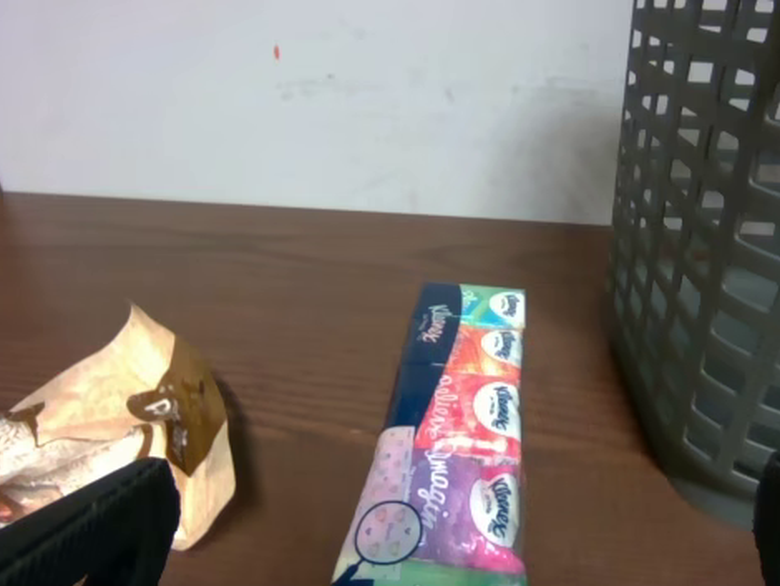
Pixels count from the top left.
In the end effector's own frame, reaching the colourful tissue pack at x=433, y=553 takes a move of 1 millimeter to the right, 102 millimeters down and 68 millimeters forward.
